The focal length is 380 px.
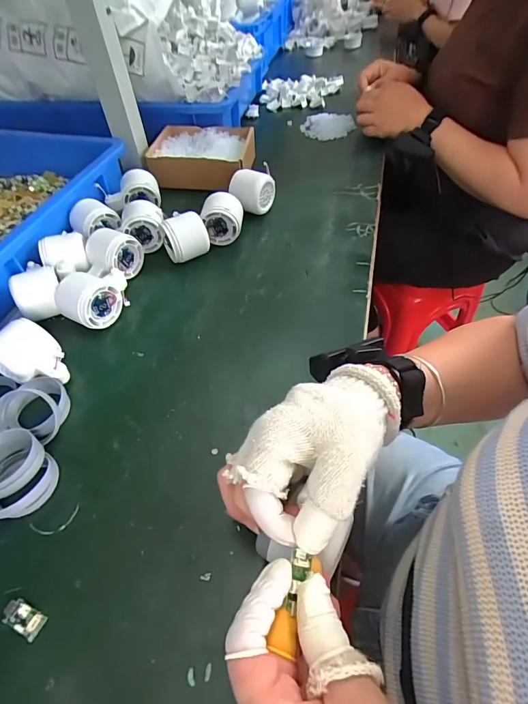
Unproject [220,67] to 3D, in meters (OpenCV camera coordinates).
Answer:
(-0.088, -0.566, 0.755)

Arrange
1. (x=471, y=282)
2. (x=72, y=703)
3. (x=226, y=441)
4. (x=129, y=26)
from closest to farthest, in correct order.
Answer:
(x=72, y=703) < (x=226, y=441) < (x=129, y=26) < (x=471, y=282)

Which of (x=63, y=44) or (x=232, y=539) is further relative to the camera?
(x=63, y=44)

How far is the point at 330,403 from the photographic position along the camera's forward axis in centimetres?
25.3

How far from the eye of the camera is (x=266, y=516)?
0.743 feet

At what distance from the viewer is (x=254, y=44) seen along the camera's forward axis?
3.046 ft

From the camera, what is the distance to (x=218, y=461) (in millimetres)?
353

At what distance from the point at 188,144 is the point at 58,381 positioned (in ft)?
1.76

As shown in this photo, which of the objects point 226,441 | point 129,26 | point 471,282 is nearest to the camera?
point 226,441

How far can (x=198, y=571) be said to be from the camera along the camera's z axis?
295mm

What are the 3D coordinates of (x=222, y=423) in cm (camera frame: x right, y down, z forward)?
(-4.2, 7.2, 37.8)

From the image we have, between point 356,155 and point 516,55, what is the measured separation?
0.929 feet

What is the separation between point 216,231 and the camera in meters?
0.55

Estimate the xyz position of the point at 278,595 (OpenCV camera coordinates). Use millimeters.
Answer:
(8, 129, 202)

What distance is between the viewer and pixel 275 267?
0.52 metres

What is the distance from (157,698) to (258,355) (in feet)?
0.97

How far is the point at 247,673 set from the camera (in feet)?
0.56

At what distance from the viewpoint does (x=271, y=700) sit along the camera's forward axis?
6.45 inches

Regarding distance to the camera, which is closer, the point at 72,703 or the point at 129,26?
the point at 72,703

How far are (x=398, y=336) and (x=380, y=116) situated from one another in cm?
52.4

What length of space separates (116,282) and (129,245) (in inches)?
2.35

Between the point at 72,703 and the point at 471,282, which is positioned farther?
the point at 471,282

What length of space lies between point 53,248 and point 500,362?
1.744 ft
